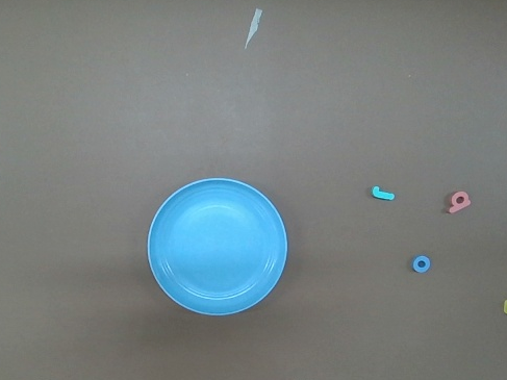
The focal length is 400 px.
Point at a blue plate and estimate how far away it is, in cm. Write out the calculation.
Position in the image: (218, 234)
Edge pixels: (148, 246), (286, 246)
Size in the image = 286 - 148 = 138 px
Actual size ≈ 19.6 cm
Depth = focal length · actual size / size in the image = 400 · 19.6 / 138 = 56.8 cm
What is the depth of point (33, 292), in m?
0.609
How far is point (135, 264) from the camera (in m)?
0.601
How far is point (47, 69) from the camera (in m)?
0.558
